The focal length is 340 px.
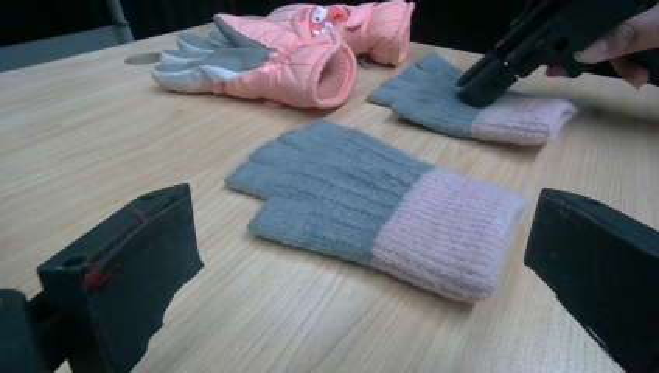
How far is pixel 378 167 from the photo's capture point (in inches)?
8.10

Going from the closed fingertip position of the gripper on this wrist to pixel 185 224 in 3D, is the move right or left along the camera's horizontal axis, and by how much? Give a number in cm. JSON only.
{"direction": "left", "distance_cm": 4.7}

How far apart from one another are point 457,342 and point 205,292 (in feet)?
0.353

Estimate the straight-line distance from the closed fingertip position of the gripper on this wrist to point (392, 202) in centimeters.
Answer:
6.7

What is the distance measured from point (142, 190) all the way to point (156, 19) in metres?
1.546

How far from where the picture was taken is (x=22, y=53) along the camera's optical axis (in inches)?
46.36

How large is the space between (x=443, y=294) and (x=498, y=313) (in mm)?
24

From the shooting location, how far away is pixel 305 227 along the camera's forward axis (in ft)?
0.550

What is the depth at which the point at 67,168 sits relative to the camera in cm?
22.6

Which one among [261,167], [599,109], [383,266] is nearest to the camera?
[383,266]

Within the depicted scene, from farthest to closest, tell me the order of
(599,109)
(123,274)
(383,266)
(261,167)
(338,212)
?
(599,109) > (261,167) > (338,212) > (383,266) > (123,274)

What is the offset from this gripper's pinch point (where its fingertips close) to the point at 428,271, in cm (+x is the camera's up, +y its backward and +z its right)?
(-2.9, -3.0, 3.2)

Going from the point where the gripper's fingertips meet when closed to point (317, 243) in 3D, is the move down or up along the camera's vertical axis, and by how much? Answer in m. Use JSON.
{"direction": "down", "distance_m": 0.020}

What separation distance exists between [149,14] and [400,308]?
168.2 cm

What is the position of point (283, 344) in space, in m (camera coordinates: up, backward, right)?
(-0.061, -0.131, -0.018)

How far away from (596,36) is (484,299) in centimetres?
20.0

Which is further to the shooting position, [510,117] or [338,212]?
[510,117]

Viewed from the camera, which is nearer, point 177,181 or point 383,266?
point 383,266

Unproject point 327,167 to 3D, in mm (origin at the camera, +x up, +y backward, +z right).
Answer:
(12, -208, -2)

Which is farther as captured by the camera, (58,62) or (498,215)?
(58,62)

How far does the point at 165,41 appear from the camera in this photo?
1.564ft

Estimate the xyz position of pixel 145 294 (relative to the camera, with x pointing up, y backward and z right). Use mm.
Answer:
(-23, -72, -39)

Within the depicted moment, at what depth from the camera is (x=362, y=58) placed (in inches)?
15.36

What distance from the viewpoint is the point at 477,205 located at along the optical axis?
163 mm

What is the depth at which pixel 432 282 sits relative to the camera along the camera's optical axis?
0.469ft

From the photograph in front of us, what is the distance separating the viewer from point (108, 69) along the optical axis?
0.385m

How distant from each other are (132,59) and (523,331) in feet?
1.581
